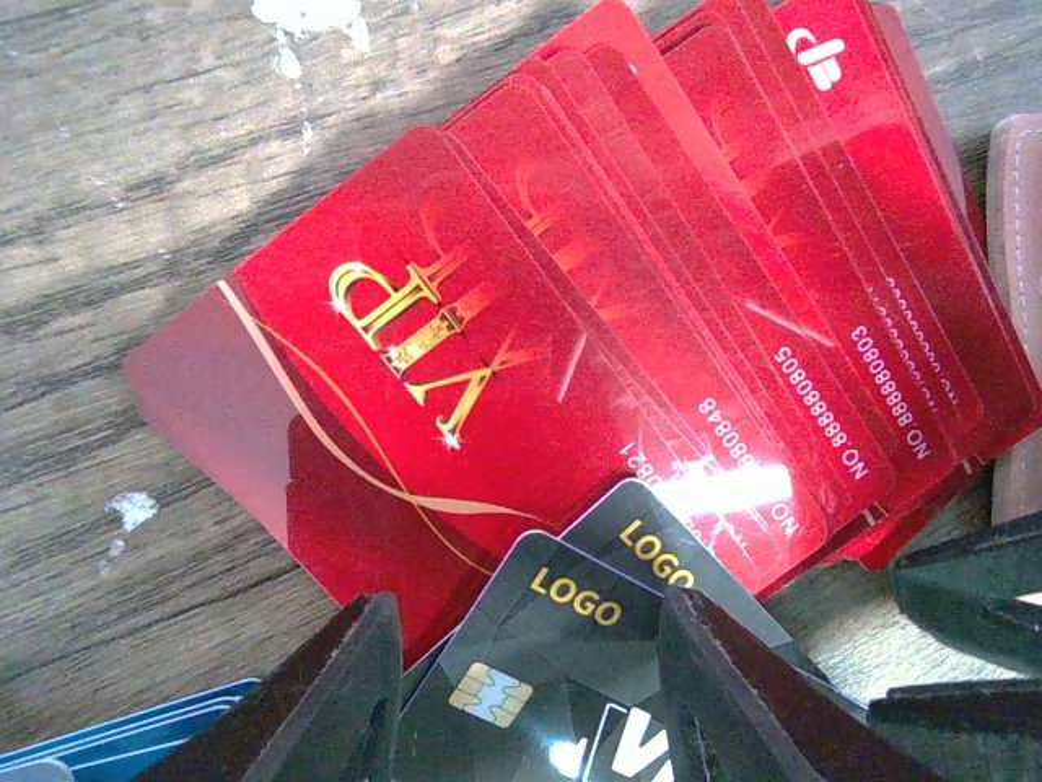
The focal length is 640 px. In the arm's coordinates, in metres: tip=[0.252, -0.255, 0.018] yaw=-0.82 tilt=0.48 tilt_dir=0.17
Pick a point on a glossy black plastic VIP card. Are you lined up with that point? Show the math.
Glossy black plastic VIP card: pixel (541, 691)
Spot straight below the gripper: (531, 629)
Offset right in the image: about 0.002 m
Offset up in the image: about -0.011 m
Image right, in the arm's axes = (cos(yaw), sin(yaw)) = (cos(-0.82), sin(-0.82)) = (0.682, -0.731)
Image up, in the arm's axes = (-sin(yaw), cos(yaw)) = (0.731, 0.682)
Move = offset right * image right + offset up * image up = 0.002 * (0.682, -0.731) + (-0.011) * (0.731, 0.682) = (-0.007, -0.009) m
New position = tip + move = (0.252, -0.255) + (-0.007, -0.009) = (0.245, -0.264) m
Length of the move = sqrt((-0.007)^2 + (-0.009)^2) = 0.011 m
Lined up (within 0.02 m)? 0.011 < 0.02, so yes
